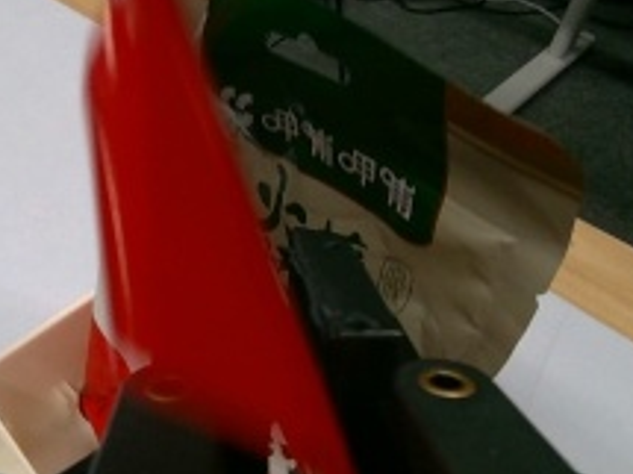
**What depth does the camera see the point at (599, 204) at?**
136.9 centimeters.

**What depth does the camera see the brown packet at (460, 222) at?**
13.8 centimeters.

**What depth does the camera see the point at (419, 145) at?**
11.7 centimeters.

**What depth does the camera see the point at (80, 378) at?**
23.8 centimeters.

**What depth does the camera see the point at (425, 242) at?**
13.6 centimeters.

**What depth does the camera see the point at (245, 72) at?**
13.2 centimeters.

